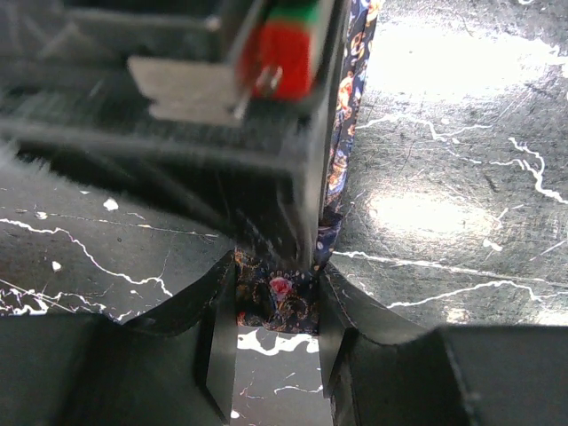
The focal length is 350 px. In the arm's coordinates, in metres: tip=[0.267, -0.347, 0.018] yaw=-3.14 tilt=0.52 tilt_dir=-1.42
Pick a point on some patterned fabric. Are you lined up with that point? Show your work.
Patterned fabric: pixel (277, 301)
Going straight down, the gripper lands at: (280, 261)
Offset right in the picture ≈ 0.000 m
Offset up in the picture ≈ -0.005 m
Picture right, in the arm's axes = (cos(yaw), sin(yaw)) = (cos(-3.14), sin(-3.14)) = (-1.000, -0.002)
Picture up, in the arm's axes = (-sin(yaw), cos(yaw)) = (0.002, -1.000)
Move = offset right × picture right + offset up × picture up = 0.000 × (-1.000, -0.002) + (-0.005) × (0.002, -1.000) = (0.000, 0.005) m
Goal = tip + move = (0.267, -0.347) + (0.000, 0.005) = (0.267, -0.342) m
Length of the move = √(0.000² + 0.005²) = 0.005 m
Lined up (within 0.02 m)? 0.005 < 0.02, so yes
